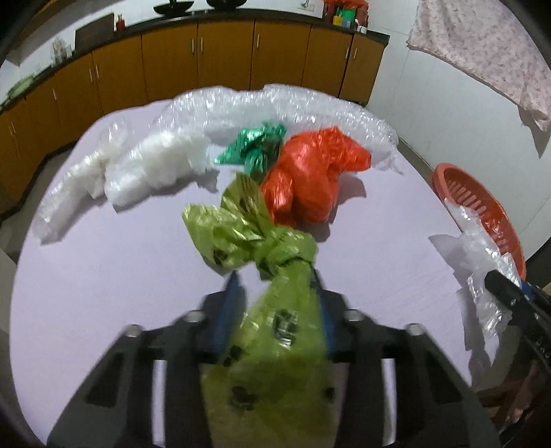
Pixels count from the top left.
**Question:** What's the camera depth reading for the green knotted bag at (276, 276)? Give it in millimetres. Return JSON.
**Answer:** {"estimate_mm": 111}

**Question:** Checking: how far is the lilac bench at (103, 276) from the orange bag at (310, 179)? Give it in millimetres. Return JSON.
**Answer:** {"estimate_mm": 169}

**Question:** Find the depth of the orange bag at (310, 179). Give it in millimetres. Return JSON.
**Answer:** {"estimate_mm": 131}

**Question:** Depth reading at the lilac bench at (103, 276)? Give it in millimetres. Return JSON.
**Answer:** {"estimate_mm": 119}

